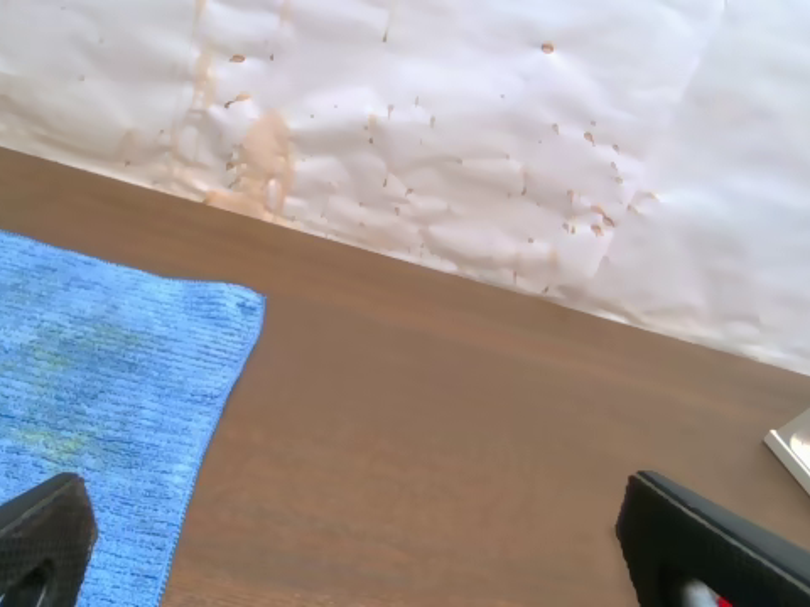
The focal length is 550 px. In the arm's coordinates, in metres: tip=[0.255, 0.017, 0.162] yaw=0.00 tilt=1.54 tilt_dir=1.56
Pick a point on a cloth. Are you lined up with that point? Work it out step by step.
Cloth: at (2, 405)
Going straight down, the gripper lands: below the picture
Offset right in the picture ≈ -0.160 m
Offset up in the picture ≈ 0.156 m
Picture right, in the arm's axes = (cos(yaw), sin(yaw)) = (cos(0.00), sin(0.00)) = (1.000, 0.000)
Picture up, in the arm's axes = (-sin(yaw), cos(yaw)) = (0.000, 1.000)
Move = offset right * picture right + offset up * picture up = -0.160 * (1.000, 0.000) + 0.156 * (0.000, 1.000) = (-0.160, 0.156) m
Target = tip + move = (0.255, 0.017) + (-0.160, 0.156) = (0.095, 0.173) m
Length of the move = sqrt((-0.160)^2 + 0.156^2) = 0.223 m
Lined up (within 0.02 m)? 0.223 >= 0.02, so no
